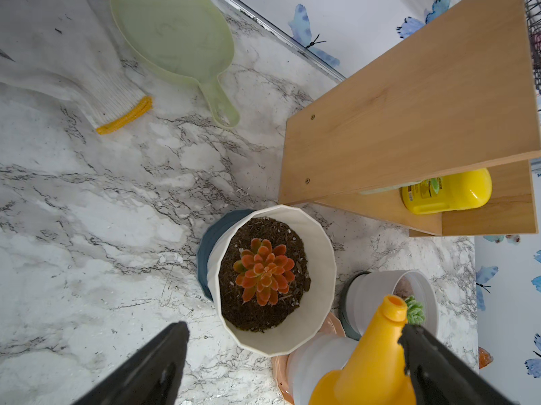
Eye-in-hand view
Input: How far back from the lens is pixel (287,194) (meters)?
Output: about 0.364 meters
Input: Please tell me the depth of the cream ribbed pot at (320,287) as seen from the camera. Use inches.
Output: about 10.8 inches
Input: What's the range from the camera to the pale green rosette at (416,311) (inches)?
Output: about 12.9 inches
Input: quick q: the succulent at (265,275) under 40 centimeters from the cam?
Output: yes
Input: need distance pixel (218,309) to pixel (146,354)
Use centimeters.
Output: about 12.3 centimeters
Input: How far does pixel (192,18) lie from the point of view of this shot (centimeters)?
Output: about 35.6 centimeters
